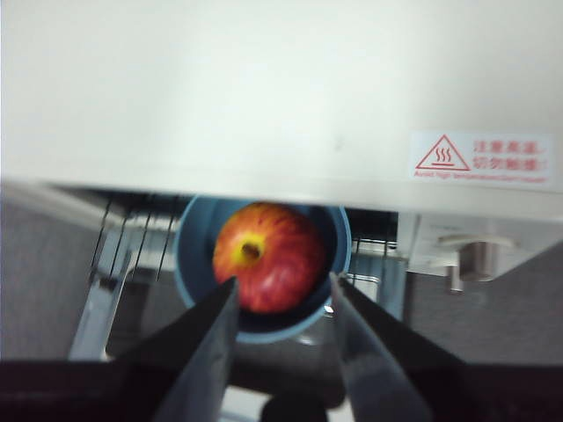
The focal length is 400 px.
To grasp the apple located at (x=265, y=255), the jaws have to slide left.
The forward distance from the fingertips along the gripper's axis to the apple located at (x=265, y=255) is 98 mm.
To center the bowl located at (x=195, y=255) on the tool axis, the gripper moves 64 mm to the left and 57 mm down.
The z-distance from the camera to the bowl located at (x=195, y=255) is 277 mm.
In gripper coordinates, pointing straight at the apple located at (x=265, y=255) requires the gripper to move down.
